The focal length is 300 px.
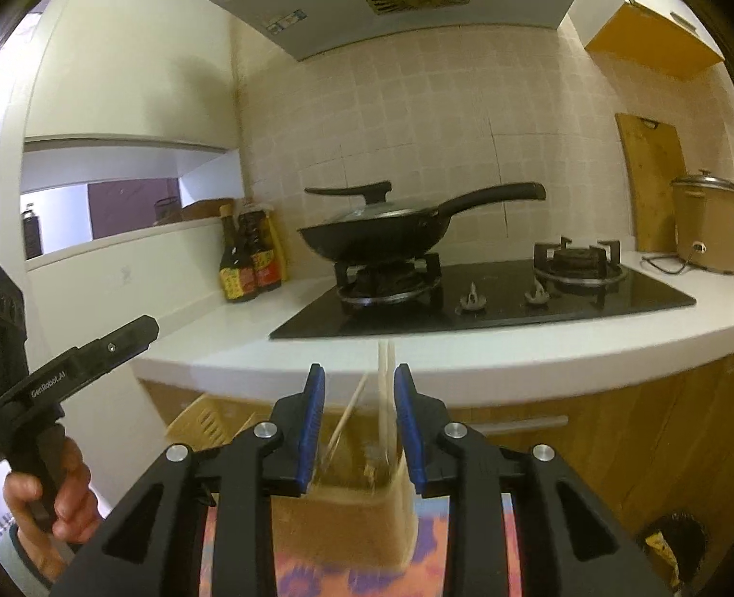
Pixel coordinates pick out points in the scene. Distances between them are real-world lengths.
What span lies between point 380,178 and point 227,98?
64.7cm

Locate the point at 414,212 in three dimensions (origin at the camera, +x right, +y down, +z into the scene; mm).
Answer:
(76, -137, 453)

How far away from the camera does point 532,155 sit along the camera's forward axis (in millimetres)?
682

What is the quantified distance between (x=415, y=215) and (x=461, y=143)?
1.504ft

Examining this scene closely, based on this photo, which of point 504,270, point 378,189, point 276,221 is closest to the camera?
point 378,189

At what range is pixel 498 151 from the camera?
2.327 ft

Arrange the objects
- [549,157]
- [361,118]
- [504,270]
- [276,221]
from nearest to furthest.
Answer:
[504,270] < [549,157] < [361,118] < [276,221]

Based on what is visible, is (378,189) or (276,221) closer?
(378,189)

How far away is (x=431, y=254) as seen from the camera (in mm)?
589

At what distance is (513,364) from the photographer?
273 millimetres

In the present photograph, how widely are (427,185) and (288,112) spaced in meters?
0.52

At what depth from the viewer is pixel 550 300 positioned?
395 millimetres

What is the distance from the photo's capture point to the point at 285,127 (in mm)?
836

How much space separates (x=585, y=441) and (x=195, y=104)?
120.7 centimetres

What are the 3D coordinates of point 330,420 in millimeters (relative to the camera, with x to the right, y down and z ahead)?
(-26, 90, 202)

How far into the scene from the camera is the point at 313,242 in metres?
0.54

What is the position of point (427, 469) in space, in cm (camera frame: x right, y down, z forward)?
(1.6, 4.5, 6.7)

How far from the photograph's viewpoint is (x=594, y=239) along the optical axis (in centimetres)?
69.4

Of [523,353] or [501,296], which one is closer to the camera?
[523,353]

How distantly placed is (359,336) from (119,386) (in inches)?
20.52

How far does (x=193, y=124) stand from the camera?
0.66 m

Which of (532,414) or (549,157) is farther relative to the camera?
(549,157)

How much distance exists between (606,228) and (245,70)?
135.5 cm
